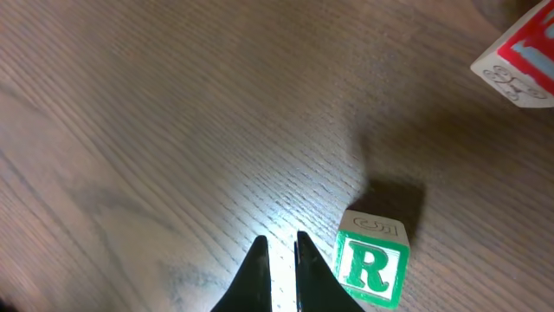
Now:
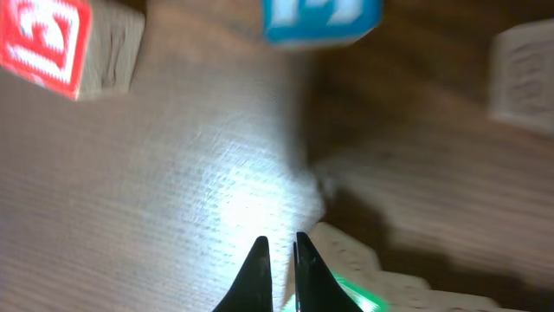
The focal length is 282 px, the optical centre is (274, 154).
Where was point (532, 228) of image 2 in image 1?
out of view
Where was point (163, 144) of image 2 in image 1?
[524, 171]
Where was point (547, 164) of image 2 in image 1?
out of view
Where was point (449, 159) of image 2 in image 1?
out of view
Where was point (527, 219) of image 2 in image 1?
out of view
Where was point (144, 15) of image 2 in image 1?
out of view
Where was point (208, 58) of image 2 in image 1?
out of view
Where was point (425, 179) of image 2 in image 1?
out of view
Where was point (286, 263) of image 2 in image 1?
out of view
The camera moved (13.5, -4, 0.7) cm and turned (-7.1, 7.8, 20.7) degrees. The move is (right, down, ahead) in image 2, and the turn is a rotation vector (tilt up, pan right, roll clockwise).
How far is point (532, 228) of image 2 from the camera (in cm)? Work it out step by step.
Match in image 1: out of view, so can't triangulate
Depth ~ 11.5 cm
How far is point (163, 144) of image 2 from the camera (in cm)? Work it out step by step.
Match in image 1: (524, 171)
Lens distortion: small
Without the rotation = (524, 171) rotated by (7.1, -7.8, -20.7) degrees = (452, 61)
Parallax in x = 452 - 163 = 289 px
Pixels from centre = 452 - 274 = 178 px
Depth = (focal length * move right - pixels from centre * move ahead) / parallax = (282 * 13.5 - 178 * 0.7) / 289 = (3807 - 124.6) / 289 = 3682.4 / 289 = 12.7 cm
